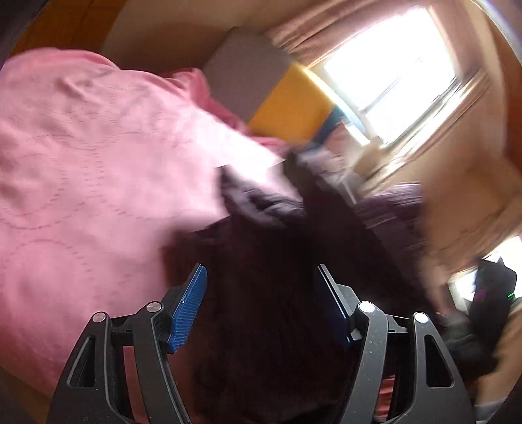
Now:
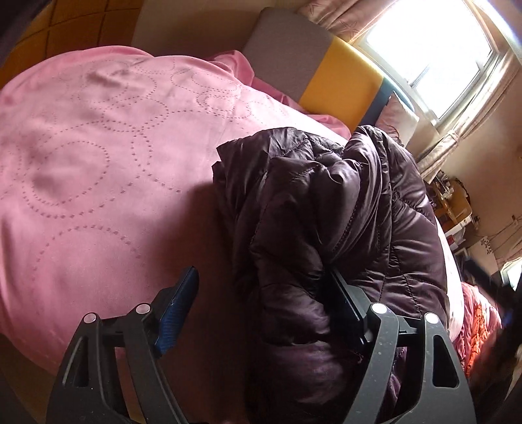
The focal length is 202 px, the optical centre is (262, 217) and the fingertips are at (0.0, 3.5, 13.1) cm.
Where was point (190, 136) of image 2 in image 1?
[137, 159]
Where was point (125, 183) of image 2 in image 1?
[78, 201]
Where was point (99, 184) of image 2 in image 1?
[56, 200]
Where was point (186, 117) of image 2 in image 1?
[136, 139]
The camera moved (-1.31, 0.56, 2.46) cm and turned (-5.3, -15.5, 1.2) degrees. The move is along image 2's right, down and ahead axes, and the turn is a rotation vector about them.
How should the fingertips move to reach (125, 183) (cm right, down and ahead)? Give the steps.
Same point in image 1: (78, 201)
Lens distortion: too large to triangulate
Depth by eye ≈ 15.2 cm
Right of the camera ≈ -12.6 cm
Down from the camera ≈ -3.1 cm
From the fingertips = (right, down, depth) - fingertips = (-12.6, -3.1, 15.2) - (0.0, 3.5, 13.1) = (-12.6, -6.6, 2.1) cm
Between the fingers? no
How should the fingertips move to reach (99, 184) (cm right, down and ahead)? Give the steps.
Same point in image 1: (56, 200)
Lens distortion: too large to triangulate
Depth by eye ≈ 13.8 cm
Right of the camera ≈ -14.9 cm
Down from the camera ≈ -3.0 cm
From the fingertips = (right, down, depth) - fingertips = (-14.9, -3.0, 13.8) - (0.0, 3.5, 13.1) = (-14.9, -6.5, 0.7) cm
Between the fingers? no
